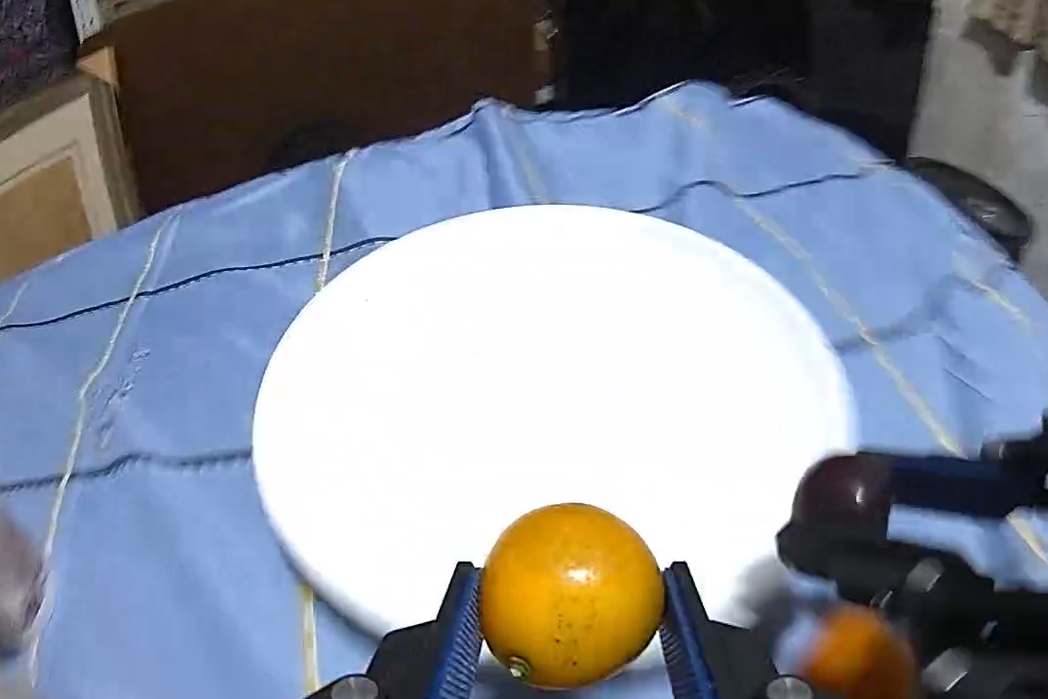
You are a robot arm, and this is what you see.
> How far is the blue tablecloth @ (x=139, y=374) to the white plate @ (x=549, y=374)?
24.8 cm
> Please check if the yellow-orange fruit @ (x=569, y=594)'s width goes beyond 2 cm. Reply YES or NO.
YES
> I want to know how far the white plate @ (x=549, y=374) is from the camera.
28.7 cm
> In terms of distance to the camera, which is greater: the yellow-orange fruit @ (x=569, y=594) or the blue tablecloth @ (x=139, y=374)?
the blue tablecloth
